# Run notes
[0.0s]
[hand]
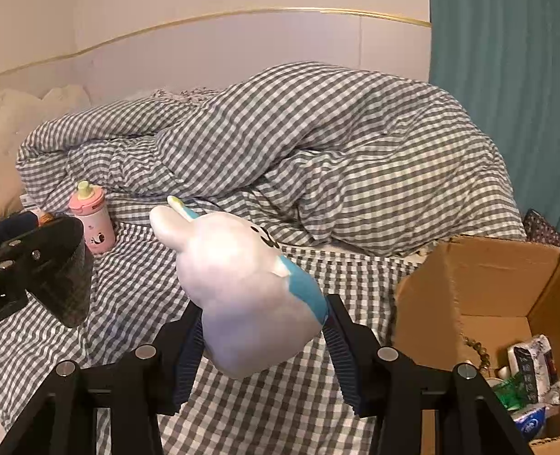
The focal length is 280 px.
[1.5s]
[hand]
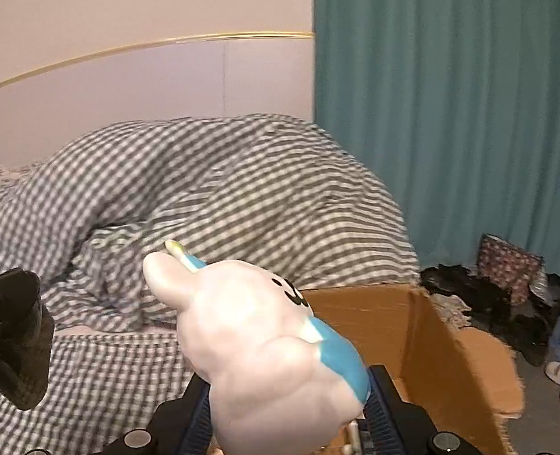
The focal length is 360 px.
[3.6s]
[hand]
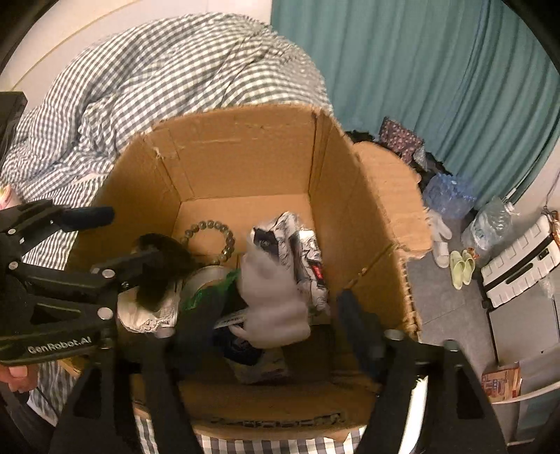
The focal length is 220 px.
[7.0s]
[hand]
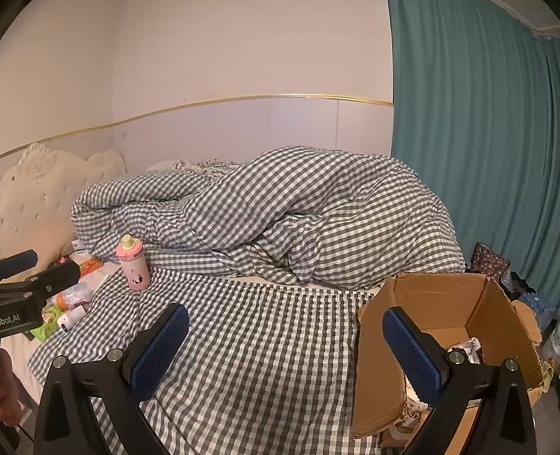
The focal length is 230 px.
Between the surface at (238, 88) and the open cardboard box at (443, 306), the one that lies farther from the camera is the surface at (238, 88).
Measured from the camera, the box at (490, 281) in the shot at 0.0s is 32.8 centimetres away.
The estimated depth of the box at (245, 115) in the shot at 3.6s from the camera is 22.6 centimetres.
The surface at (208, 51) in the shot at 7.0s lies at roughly 115.1 centimetres from the camera.
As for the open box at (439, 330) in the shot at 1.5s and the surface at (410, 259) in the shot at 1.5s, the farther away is the surface at (410, 259) in the shot at 1.5s.
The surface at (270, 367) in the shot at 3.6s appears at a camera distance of 17.5 centimetres.
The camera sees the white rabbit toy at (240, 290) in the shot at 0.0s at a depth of 8.3 centimetres.
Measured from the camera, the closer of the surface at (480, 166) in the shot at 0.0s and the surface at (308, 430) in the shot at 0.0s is the surface at (308, 430) in the shot at 0.0s.
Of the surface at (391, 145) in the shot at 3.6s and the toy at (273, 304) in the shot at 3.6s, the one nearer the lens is the toy at (273, 304) in the shot at 3.6s.
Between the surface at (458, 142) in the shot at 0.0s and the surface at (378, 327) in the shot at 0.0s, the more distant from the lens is the surface at (458, 142) in the shot at 0.0s.
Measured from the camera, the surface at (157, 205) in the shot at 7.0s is 69.7 centimetres away.
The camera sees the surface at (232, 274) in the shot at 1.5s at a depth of 9.8 centimetres.
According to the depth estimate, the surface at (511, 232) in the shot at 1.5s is 171.1 centimetres from the camera.
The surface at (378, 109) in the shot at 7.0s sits 114.4 centimetres from the camera.
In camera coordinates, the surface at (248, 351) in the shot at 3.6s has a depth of 17.0 centimetres.
